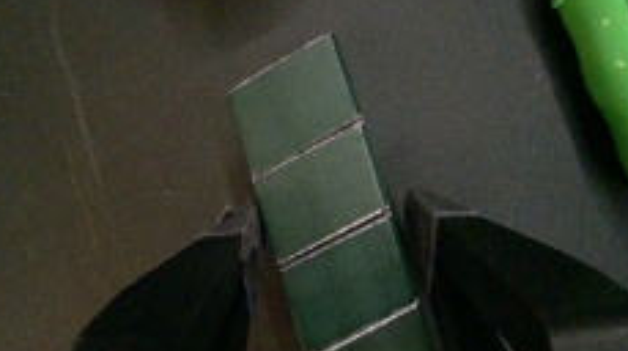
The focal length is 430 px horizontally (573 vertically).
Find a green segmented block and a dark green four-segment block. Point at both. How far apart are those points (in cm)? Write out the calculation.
Green segmented block: pixel (333, 242), depth ≈ 12.4 cm
Dark green four-segment block: pixel (305, 113), depth ≈ 12.8 cm
Offset in the image plane ≈ 2.9 cm
Depth offset = 12.8 - 12.4 = 0.4 cm
Straight-line distance = sqrt(offset in the image plane^2 + depth offset^2) = sqrt(2.9^2 + 0.4^2) = 2.9 cm
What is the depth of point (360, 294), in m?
0.123
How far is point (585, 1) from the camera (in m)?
0.143
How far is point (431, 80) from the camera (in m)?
0.163
